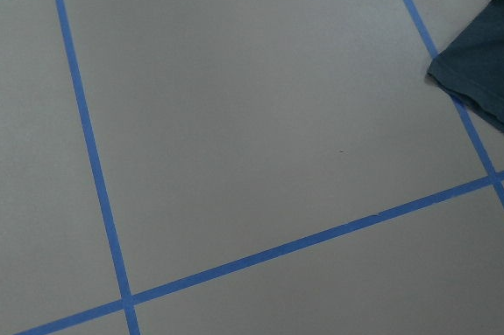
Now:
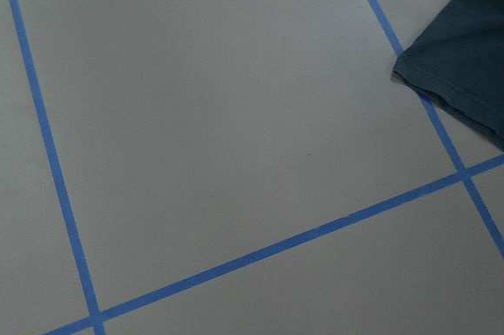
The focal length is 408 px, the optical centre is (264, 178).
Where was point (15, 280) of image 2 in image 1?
[50, 260]
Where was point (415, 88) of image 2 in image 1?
[449, 91]
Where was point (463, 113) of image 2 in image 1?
[495, 118]
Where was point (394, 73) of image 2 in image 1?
[428, 75]
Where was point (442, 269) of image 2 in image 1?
[469, 271]
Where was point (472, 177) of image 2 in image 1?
[502, 182]
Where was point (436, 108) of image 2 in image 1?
[468, 112]
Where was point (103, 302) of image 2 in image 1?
[135, 286]
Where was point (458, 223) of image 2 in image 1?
[487, 226]
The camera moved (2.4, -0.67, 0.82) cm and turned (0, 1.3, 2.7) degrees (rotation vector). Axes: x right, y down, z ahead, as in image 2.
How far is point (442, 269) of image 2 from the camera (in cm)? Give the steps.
Match in image 1: (469, 271)
Lens distortion: small
With the camera's turn undone = (469, 271) rotated by (0, -1.3, -2.7) degrees = (462, 261)
Shift in x = 462 − 442 = 20 px
Pixels from centre = 462 − 264 = 198 px
Depth = (focal length × move right − pixels from centre × move ahead) ÷ shift = (408 × 2.4 − 198 × 0.82) ÷ 20 = (979.2 − 162.36) ÷ 20 = 816.84 ÷ 20 = 40.8 cm
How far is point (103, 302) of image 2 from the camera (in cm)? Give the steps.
Match in image 1: (135, 286)
Lens distortion: small
With the camera's turn undone = (135, 286) rotated by (0, -1.3, -2.7) degrees = (130, 293)
Shift in x = 130 − 103 = 27 px
Pixels from centre = 130 − 264 = -134 px
Depth = (focal length × move right − pixels from centre × move ahead) ÷ shift = (408 × 2.4 − (-134) × 0.82) ÷ 27 = (979.2 − (-109.88)) ÷ 27 = 1089.08 ÷ 27 = 40.3 cm
